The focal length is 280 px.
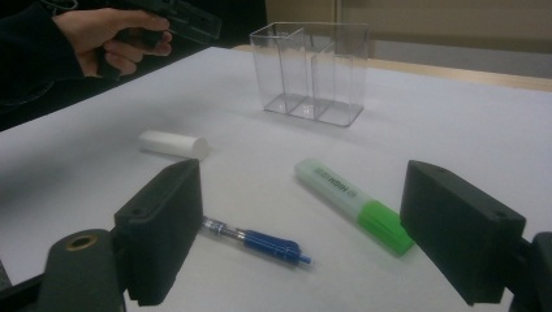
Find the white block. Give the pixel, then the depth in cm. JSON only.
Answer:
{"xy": [173, 144], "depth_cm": 31.6}

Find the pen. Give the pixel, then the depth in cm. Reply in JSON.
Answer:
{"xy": [257, 242], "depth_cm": 20.9}

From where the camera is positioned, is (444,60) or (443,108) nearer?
(443,108)

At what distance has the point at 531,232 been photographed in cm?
19.8

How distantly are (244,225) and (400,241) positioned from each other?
0.392ft

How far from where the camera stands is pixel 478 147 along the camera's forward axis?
277 millimetres

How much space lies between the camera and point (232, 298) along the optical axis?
187mm

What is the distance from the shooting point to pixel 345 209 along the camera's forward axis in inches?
8.95

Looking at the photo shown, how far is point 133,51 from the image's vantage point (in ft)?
1.133

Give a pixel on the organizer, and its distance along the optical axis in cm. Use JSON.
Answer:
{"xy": [313, 72], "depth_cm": 31.4}

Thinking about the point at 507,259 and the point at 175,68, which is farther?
the point at 175,68

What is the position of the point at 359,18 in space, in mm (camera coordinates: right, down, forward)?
(494, -806, 1650)

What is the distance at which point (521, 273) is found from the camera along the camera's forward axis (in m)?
0.061

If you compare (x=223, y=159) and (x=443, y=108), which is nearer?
(x=223, y=159)

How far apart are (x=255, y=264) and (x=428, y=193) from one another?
15.2cm

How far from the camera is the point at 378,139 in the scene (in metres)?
0.309

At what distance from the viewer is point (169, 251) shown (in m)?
0.072

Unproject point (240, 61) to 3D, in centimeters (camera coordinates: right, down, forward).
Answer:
(-7.2, -19.1, 57.2)

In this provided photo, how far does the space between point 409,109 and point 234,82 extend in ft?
0.929

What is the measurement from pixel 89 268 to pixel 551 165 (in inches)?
13.29
